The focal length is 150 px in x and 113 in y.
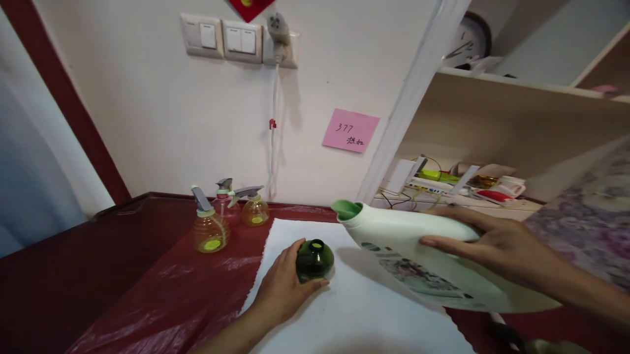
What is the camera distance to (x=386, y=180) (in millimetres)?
630

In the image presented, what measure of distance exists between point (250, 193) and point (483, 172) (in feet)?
3.824

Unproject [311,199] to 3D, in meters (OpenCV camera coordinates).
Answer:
(0.007, 0.117, 0.602)

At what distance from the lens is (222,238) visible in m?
0.393

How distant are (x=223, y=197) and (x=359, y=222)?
375 mm

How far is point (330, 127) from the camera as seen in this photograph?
0.460 metres

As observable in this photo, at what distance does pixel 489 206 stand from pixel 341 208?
0.821 meters

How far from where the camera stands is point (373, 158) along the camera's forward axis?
51.1 cm

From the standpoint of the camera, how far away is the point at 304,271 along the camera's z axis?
0.955ft

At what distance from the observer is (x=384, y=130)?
465 millimetres

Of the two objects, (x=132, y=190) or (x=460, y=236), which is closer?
(x=460, y=236)

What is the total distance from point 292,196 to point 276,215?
0.106 metres

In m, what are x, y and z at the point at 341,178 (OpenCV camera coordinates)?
(0.113, 0.007, 0.553)

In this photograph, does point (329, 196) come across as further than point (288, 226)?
Yes

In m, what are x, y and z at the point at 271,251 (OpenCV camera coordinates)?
(-0.094, 0.243, 0.381)

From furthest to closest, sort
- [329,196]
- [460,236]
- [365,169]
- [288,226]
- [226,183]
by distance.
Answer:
[329,196], [365,169], [288,226], [226,183], [460,236]

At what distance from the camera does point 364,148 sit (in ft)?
1.612

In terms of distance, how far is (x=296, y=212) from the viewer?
1.839 ft

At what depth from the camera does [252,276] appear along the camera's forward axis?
321 mm

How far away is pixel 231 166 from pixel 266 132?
18.8 cm

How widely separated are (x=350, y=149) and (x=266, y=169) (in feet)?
0.951

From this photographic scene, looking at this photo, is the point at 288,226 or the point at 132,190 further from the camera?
the point at 132,190

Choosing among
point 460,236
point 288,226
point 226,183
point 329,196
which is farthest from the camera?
point 329,196
